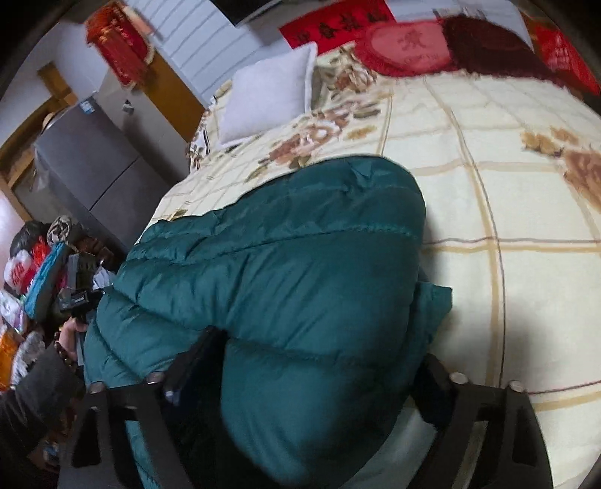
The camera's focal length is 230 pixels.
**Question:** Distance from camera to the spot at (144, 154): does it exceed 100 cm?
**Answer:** Yes.

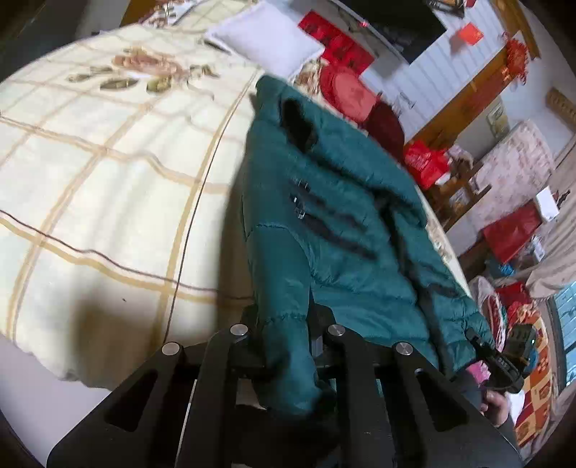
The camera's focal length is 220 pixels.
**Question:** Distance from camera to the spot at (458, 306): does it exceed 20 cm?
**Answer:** Yes.

